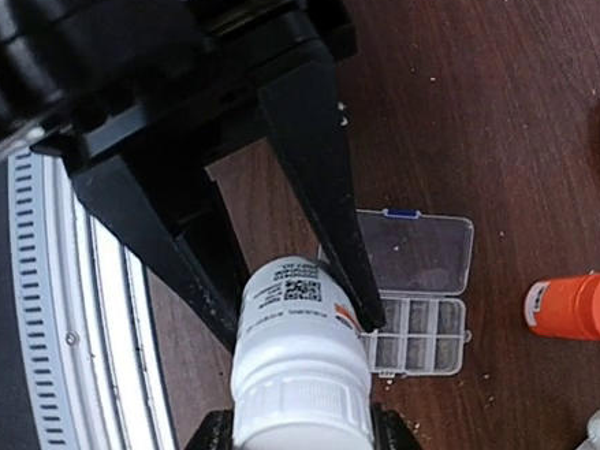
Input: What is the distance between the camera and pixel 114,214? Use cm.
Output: 11.7 cm
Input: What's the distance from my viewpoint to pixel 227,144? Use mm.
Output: 155 mm
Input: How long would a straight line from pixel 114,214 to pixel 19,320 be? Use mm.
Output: 329 mm
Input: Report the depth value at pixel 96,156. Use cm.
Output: 11.2 cm
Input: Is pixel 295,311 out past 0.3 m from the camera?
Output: no
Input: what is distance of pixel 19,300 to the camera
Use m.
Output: 0.363 m
